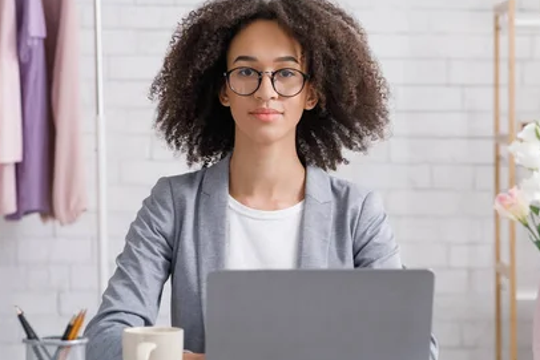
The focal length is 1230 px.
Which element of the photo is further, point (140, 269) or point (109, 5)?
point (109, 5)

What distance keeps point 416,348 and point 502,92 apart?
7.66 feet

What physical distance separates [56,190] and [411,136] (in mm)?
1130

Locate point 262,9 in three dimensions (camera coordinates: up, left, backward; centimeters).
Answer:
(32, 1, -232)

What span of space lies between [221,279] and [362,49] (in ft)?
2.95

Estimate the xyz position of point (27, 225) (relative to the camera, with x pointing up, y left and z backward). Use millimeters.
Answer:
(-144, 774, -3929)

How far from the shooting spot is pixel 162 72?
2.45 metres

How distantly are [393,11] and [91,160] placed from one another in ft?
3.52

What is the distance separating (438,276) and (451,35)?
77cm

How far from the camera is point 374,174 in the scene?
392 cm

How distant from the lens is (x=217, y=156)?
2486 millimetres

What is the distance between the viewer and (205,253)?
7.52ft

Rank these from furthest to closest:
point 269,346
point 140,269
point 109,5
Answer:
point 109,5 → point 140,269 → point 269,346

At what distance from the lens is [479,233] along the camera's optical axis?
3.92m

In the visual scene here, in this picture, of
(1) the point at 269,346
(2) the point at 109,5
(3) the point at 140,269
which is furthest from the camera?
(2) the point at 109,5

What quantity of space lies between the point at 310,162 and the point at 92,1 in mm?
1664

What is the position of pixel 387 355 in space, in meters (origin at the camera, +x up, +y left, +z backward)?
(-0.24, -0.16, -1.66)

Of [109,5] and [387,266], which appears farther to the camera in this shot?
[109,5]

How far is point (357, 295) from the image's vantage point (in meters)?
1.64

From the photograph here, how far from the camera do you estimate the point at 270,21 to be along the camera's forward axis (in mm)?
2305

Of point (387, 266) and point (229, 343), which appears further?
point (387, 266)

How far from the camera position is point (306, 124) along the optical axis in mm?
2456

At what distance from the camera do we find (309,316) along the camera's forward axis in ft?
5.37
